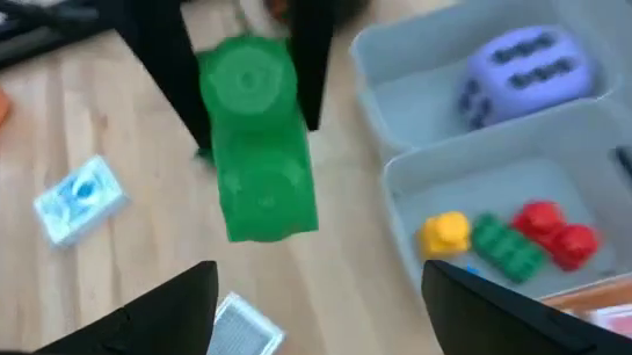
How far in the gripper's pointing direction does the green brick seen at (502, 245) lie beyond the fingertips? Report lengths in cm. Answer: 19.8 cm
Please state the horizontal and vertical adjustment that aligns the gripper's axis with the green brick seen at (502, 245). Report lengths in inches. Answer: Right by 7.1 in and down by 3.4 in
